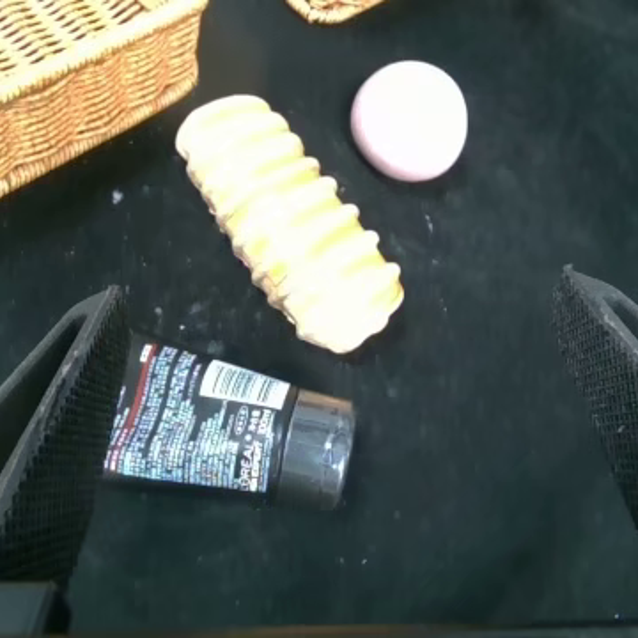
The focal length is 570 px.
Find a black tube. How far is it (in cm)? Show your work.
Position in the image: (220, 427)
Opposite edges: (221, 489), (246, 371)
Span in the image = sqrt((246 - 221)^2 + (489 - 371)^2) = 121 px
True span ≈ 4.9 cm
Distance from the camera = focal length * true span / span in the image = 570 * 4.9 / 121 = 23.1 cm
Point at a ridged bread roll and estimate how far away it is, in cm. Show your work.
Position in the image: (326, 280)
Opposite edges: (202, 107), (372, 334)
Span in the image = sqrt((372 - 202)^2 + (334 - 107)^2) = 284 px
True span ≈ 14.3 cm
Distance from the camera = focal length * true span / span in the image = 570 * 14.3 / 284 = 28.7 cm
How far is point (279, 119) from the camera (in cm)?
29.6
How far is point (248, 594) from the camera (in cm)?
24.7
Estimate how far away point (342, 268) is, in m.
0.271
